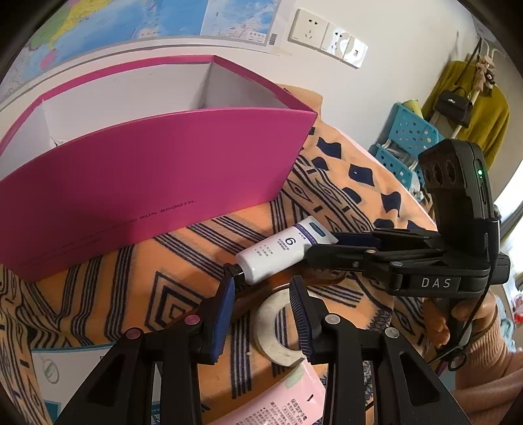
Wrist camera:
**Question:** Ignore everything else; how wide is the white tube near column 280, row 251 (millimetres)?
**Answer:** 26 millimetres.

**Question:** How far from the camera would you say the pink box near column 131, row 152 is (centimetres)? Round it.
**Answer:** 9 centimetres.

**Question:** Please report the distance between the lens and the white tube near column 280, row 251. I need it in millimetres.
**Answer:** 142 millimetres.

